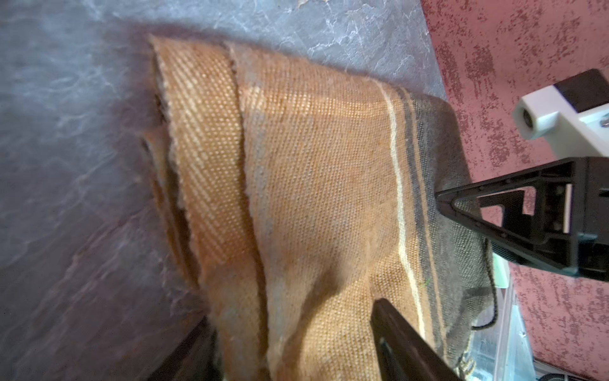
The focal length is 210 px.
**Question:** Can you tell how far point column 359, row 113 is from the camera? Reply in plain English.
**Answer:** 4.9 inches or so.

**Question:** Judging from the image, how far is point column 68, row 88 from point column 152, row 16? Reply in plain English.
**Answer:** Best guess: 1.7 inches.

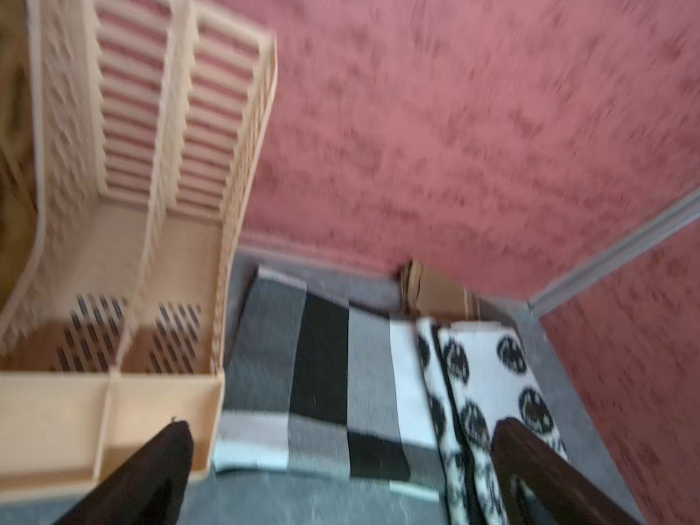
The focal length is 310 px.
**Question:** Can you tell how far point column 226, row 168 is from the camera? Reply in plain English.
**Answer:** 16.1 inches or so.

**Question:** Judging from the image, how far is point column 226, row 168 from point column 11, row 222? Reply in plain English.
**Answer:** Best guess: 8.4 inches.

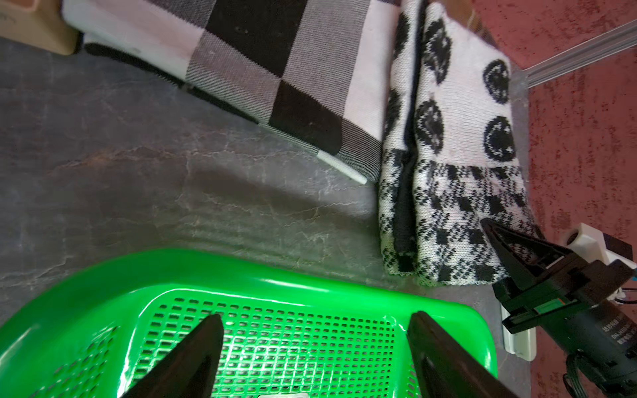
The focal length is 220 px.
**Question:** Can you tell how far point column 329, row 258 is from the camera? Reply in plain English.
**Answer:** 10.5 inches or so.

**Question:** Judging from the image, how far is point column 59, row 24 from point column 122, row 201? Reply in plain English.
**Answer:** Best guess: 4.7 inches.

